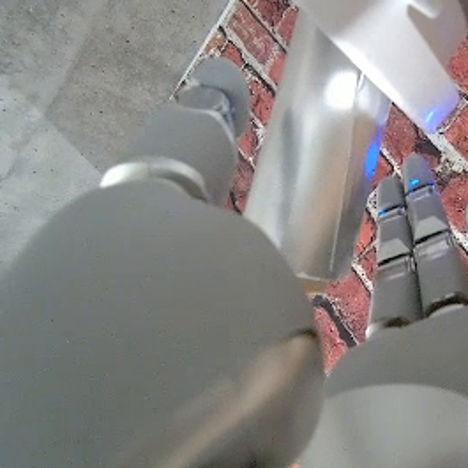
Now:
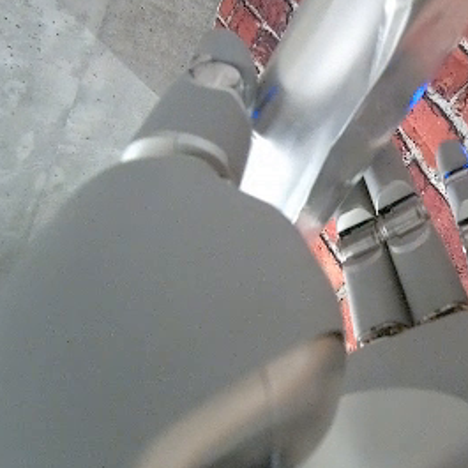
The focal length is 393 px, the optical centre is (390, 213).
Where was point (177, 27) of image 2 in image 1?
[128, 111]
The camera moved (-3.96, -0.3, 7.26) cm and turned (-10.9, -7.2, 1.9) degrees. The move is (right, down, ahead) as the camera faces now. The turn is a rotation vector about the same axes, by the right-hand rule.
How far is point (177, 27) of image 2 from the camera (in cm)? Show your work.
Match in image 1: (128, 111)
Lens distortion: small, but non-square pixels can throw off triangulation
Depth by eye ~ 85.1 cm
